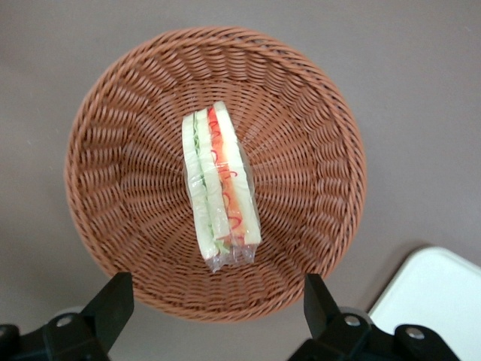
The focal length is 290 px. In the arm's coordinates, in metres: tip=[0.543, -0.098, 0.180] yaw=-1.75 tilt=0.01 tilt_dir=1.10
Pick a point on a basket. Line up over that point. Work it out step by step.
Basket: at (316, 150)
Spot straight below the gripper: (227, 241)
Offset right in the image ≈ 0.091 m
Offset up in the image ≈ 0.062 m
Image right, in the arm's axes = (cos(yaw), sin(yaw)) = (cos(-1.75), sin(-1.75)) = (-0.178, -0.984)
Image up, in the arm's axes = (-sin(yaw), cos(yaw)) = (0.984, -0.178)
Move = offset right × image right + offset up × image up = 0.091 × (-0.178, -0.984) + 0.062 × (0.984, -0.178) = (0.045, -0.101) m
New position = tip + move = (0.543, -0.098) + (0.045, -0.101) = (0.588, -0.199) m
Length of the move = √(0.045² + (-0.101)²) = 0.111 m
Already lined up (within 0.02 m)? 0.111 ≥ 0.02, so no
